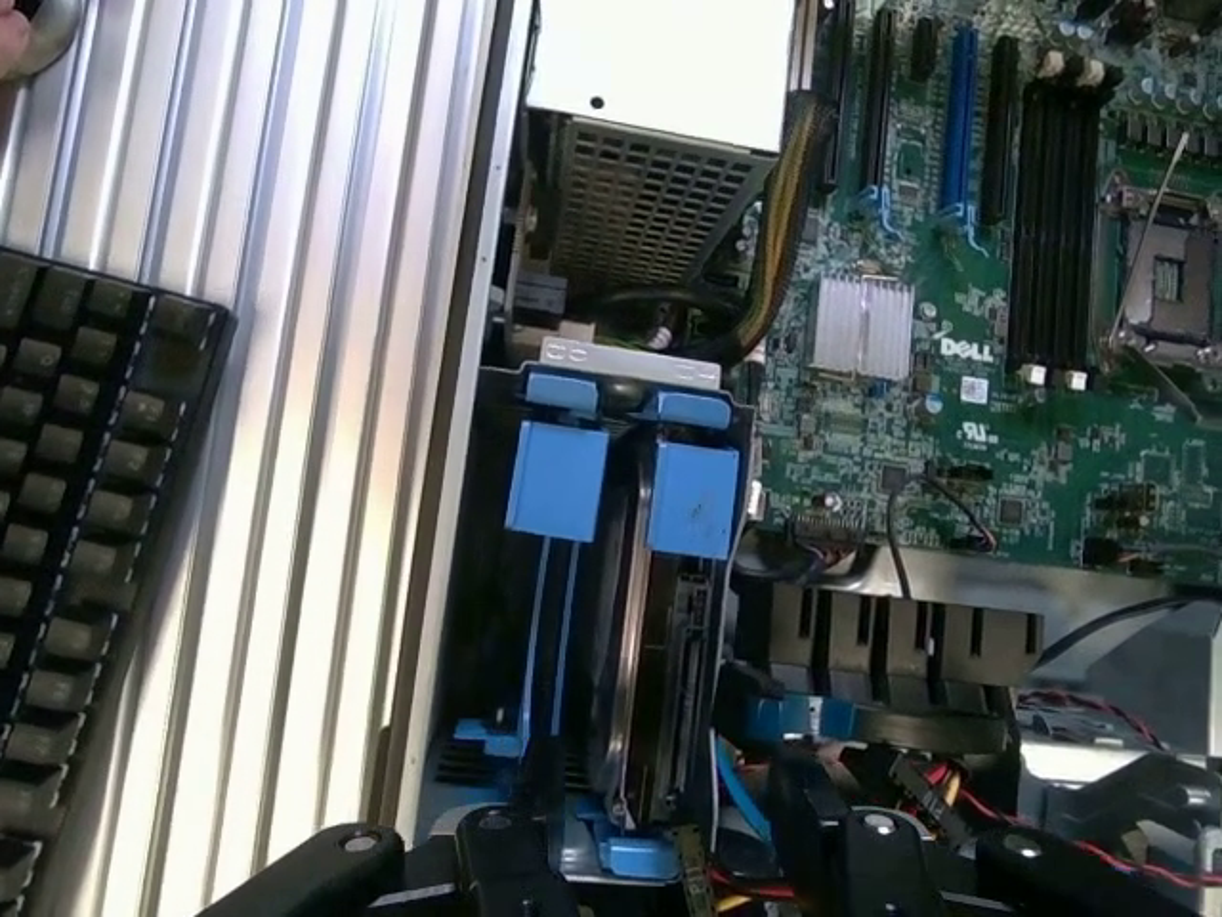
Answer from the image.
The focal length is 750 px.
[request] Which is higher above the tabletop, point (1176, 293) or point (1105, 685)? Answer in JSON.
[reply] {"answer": "point (1105, 685)"}
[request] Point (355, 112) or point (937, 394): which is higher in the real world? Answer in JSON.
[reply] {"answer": "point (937, 394)"}
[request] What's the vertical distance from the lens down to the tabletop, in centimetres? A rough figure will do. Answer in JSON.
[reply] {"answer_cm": 34}
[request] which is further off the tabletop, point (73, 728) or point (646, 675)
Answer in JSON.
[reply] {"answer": "point (646, 675)"}
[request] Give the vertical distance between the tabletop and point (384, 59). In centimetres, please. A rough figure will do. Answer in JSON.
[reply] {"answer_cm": 0}
